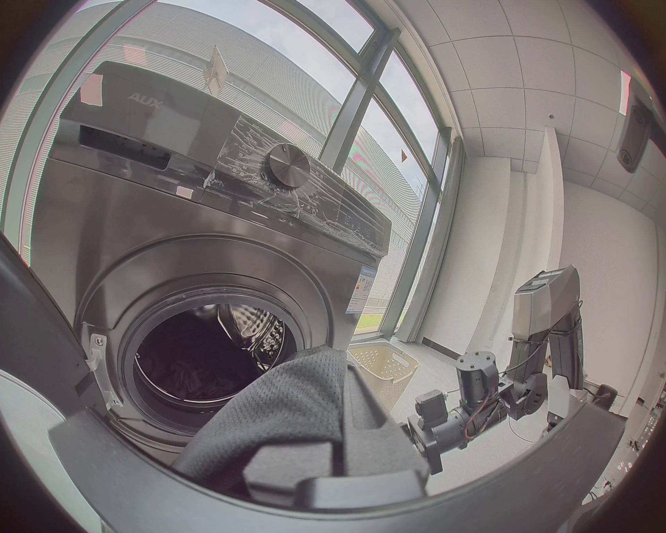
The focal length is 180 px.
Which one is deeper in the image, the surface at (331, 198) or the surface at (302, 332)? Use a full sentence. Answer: In this photo, of the surface at (302, 332) and the surface at (331, 198), the more distant one is the surface at (302, 332).
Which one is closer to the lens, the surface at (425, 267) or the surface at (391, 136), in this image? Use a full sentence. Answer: In the comparison between the surface at (425, 267) and the surface at (391, 136), the closer to the camera is the surface at (391, 136).
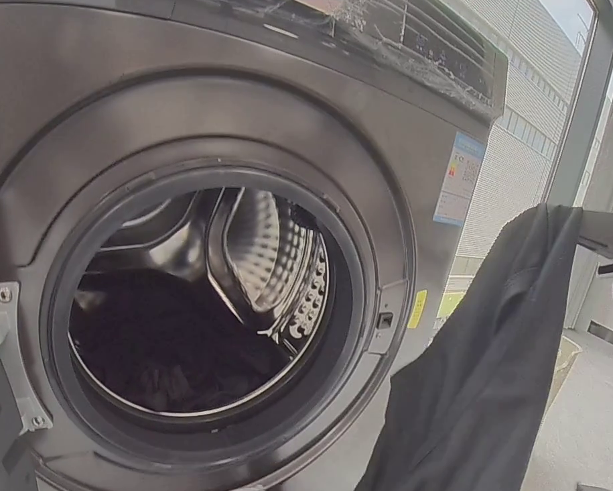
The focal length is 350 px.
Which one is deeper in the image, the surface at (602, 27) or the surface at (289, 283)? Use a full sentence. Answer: In this photo, of the surface at (289, 283) and the surface at (602, 27), the more distant one is the surface at (602, 27).
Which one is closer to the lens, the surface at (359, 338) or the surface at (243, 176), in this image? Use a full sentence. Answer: In the comparison between the surface at (359, 338) and the surface at (243, 176), the closer to the camera is the surface at (243, 176).
